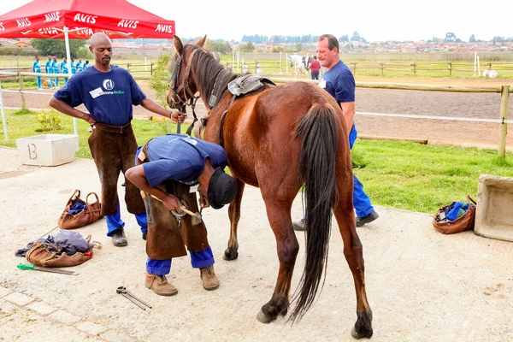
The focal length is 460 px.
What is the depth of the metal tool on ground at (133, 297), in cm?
357.0
